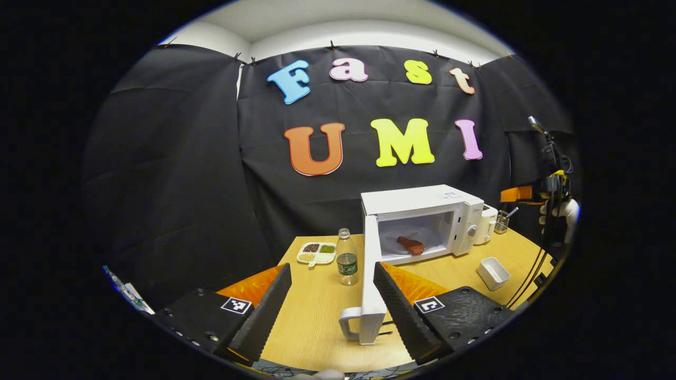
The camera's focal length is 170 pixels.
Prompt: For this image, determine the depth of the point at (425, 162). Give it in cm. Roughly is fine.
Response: About 83 centimeters.

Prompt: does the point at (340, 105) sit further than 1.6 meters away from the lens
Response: no

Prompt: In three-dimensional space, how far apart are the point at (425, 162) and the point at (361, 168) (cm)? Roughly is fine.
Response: ~37 centimeters

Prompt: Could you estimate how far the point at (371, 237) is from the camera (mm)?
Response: Looks like 329 millimeters.

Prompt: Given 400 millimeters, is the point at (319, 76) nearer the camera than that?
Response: no

